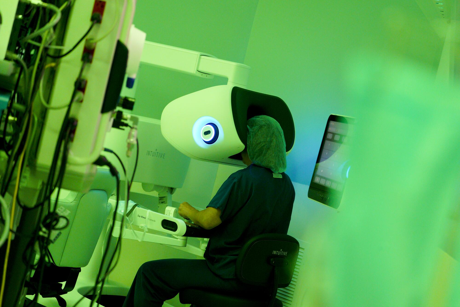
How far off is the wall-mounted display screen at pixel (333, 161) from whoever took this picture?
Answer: 303 centimetres or so.
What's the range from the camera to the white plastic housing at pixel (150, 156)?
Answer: I'd estimate 312 centimetres.
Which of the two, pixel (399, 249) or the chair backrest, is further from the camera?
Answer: The chair backrest, I'd say.
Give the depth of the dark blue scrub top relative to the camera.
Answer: I'd say 290 centimetres.
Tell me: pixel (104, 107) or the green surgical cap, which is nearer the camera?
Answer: Closer: pixel (104, 107)
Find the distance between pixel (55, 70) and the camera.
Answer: Depth: 197 centimetres.
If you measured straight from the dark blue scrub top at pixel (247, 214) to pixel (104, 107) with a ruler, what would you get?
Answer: Around 114 centimetres.
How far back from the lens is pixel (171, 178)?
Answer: Close to 320 centimetres.
